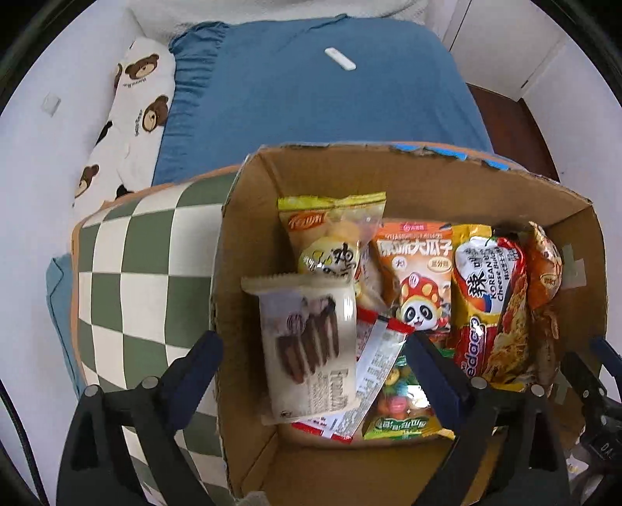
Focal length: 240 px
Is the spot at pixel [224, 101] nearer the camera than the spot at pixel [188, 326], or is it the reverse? The spot at pixel [188, 326] is closer to the camera.
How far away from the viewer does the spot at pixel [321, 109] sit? Approximately 641 mm.
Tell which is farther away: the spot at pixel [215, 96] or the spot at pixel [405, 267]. The spot at pixel [215, 96] is the farther one.
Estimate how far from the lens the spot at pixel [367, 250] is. 196 mm, roughly.
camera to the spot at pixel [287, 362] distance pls That's 149 mm.
